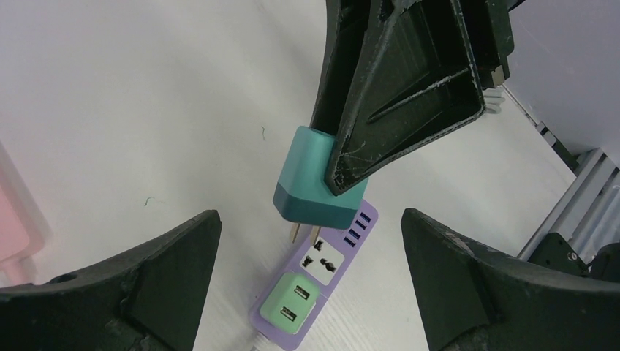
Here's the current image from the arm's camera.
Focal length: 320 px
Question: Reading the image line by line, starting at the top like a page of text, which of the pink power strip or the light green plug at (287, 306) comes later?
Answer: the light green plug

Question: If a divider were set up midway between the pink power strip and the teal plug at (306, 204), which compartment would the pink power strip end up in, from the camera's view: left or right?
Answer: left

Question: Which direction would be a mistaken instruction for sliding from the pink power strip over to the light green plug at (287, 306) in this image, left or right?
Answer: left

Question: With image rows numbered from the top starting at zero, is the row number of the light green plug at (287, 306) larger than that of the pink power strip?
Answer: yes

